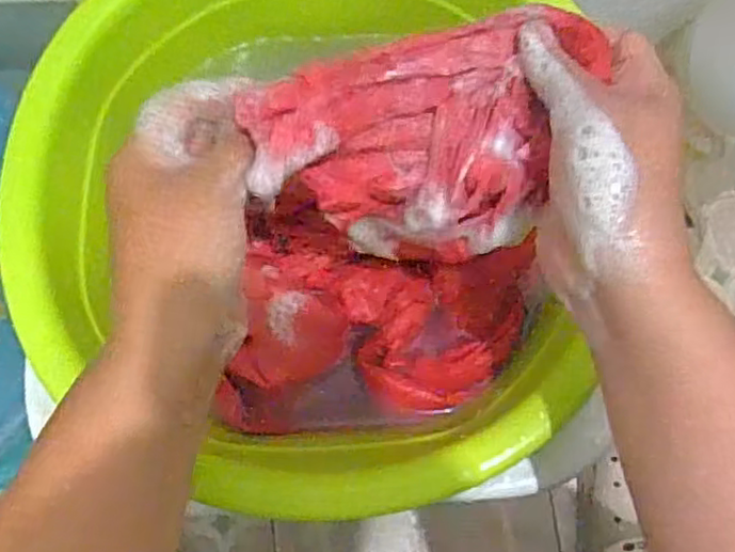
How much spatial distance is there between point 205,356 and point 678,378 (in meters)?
0.178

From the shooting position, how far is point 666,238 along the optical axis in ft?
0.886

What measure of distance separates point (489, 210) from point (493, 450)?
11.6 cm

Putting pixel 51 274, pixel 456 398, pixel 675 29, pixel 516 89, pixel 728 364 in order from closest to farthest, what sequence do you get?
pixel 728 364 < pixel 516 89 < pixel 51 274 < pixel 456 398 < pixel 675 29

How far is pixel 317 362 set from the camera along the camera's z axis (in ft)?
1.367

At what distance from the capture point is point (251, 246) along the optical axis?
421 millimetres

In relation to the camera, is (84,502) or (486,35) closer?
(84,502)

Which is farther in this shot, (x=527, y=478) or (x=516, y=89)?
(x=527, y=478)

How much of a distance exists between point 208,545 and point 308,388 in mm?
425

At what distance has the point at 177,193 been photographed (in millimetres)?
285

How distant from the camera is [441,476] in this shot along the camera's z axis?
1.140 feet

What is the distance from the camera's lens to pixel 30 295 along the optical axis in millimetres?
374

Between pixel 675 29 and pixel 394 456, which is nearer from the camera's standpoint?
pixel 394 456

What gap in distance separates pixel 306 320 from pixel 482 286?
10.6 cm

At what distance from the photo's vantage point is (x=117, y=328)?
28.0 cm

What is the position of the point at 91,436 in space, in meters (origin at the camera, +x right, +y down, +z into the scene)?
(-0.100, 0.058, 0.266)

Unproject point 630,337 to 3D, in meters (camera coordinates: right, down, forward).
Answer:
(0.097, 0.023, 0.267)

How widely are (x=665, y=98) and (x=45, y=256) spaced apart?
308 millimetres

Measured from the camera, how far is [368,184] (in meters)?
0.321

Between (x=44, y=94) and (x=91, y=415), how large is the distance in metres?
0.209

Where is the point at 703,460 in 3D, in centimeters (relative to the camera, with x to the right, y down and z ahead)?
(11.9, 6.5, 25.6)

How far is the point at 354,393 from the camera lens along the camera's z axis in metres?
0.419

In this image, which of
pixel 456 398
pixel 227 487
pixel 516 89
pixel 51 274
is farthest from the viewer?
pixel 456 398
